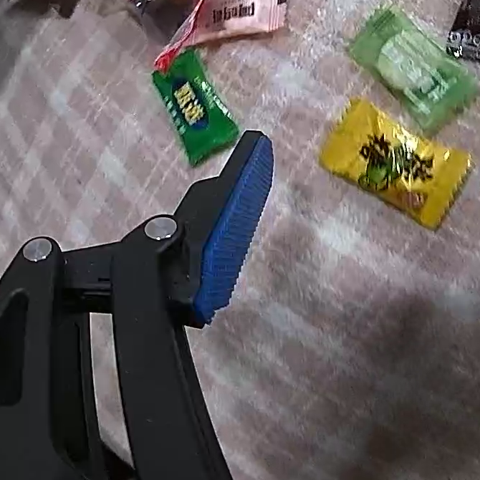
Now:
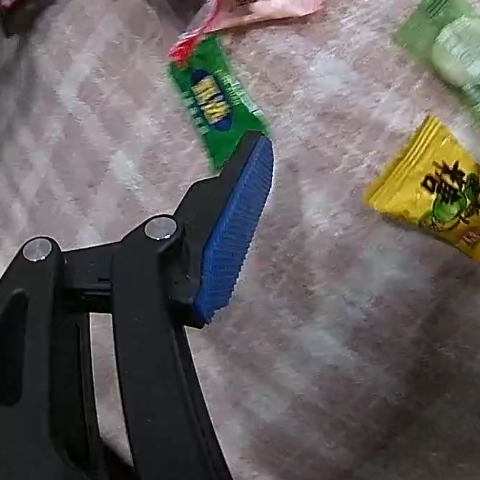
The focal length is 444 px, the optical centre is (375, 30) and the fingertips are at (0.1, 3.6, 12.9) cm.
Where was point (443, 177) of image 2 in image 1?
[374, 146]
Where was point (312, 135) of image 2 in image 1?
[276, 133]
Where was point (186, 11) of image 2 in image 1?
[168, 26]
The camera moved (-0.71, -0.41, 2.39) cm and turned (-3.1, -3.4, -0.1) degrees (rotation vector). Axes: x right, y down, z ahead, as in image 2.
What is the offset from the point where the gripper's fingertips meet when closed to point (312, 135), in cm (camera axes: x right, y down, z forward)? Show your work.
In image 1: (276, 133)
Lens distortion: small
With the camera's turn undone = (276, 133) rotated by (3.1, 3.4, 0.1) degrees = (304, 107)
Disparity in y = 107 - 135 = -28 px
Pixels from centre = 107 - 30 = 77 px
Depth = (focal length * move down - pixels from centre * move ahead) / disparity = (444 * (-0.41) - 77 * 2.39) / (-28) = (-182.04 - 184.03) / (-28) = -366.07 / (-28) = 13.1 cm
Right of the camera = (x - centre x) * depth / focal length = (312 - 375) * 13.1 / 444 = -1.9 cm
Down from the camera = (y - centre y) * depth / focal length = (135 - 30) * 13.1 / 444 = 3.1 cm
From the fingertips = (right, down, depth) - fingertips = (-1.9, 3.1, 13.1) - (0.1, 3.6, 12.9) = (-2.0, -0.5, 0.2) cm
Between the fingers? maybe
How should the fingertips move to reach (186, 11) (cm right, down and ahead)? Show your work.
In image 1: (168, 26)
Lens distortion: too large to triangulate
Depth ≈ 14.7 cm
Right of the camera ≈ -6.7 cm
Down from the camera ≈ -0.7 cm
From the fingertips = (right, down, depth) - fingertips = (-6.7, -0.7, 14.7) - (0.1, 3.6, 12.9) = (-6.8, -4.3, 1.8) cm
Between the fingers? no
